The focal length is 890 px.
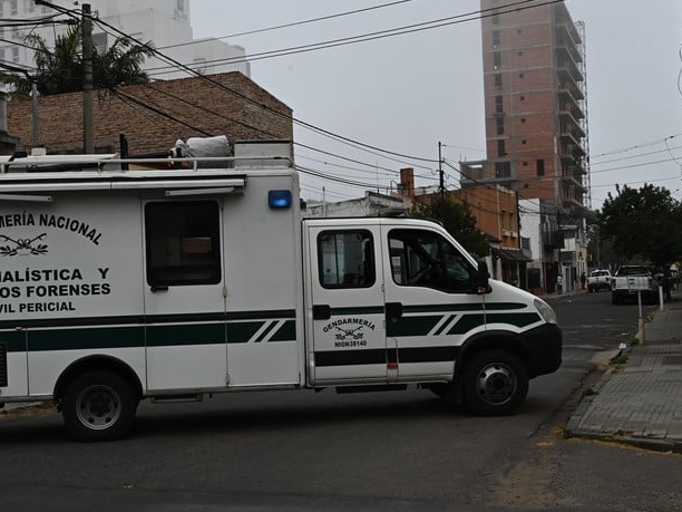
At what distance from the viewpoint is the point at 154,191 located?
32.0ft

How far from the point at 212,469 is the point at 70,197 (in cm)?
343

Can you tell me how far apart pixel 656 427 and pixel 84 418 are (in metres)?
6.07

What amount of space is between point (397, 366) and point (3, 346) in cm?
436

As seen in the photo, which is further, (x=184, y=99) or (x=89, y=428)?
(x=184, y=99)

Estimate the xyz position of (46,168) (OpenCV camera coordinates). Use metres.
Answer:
(-3.31, -0.98, 9.90)

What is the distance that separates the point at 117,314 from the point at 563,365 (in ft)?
31.2

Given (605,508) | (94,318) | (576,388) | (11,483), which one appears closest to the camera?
(605,508)

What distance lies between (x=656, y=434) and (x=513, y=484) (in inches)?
87.8

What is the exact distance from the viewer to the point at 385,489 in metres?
7.32

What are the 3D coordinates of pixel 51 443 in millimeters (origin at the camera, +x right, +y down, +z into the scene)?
(-3250, 2104, 9868)

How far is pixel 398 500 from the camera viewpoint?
6957 millimetres

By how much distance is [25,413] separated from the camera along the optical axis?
1258 cm

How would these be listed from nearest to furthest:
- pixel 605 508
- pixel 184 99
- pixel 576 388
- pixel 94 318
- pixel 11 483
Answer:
pixel 605 508 → pixel 11 483 → pixel 94 318 → pixel 576 388 → pixel 184 99

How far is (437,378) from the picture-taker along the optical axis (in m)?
10.4

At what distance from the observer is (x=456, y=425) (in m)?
10.2

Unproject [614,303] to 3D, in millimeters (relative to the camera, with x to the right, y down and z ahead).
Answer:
(12761, 2246, 42306)

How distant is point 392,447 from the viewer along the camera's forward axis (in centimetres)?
903

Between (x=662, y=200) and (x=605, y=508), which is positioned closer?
(x=605, y=508)

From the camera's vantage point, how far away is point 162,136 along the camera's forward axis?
35797 mm

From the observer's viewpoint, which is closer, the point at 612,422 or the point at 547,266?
the point at 612,422

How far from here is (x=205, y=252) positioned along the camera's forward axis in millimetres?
9804

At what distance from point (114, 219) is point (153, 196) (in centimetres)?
49
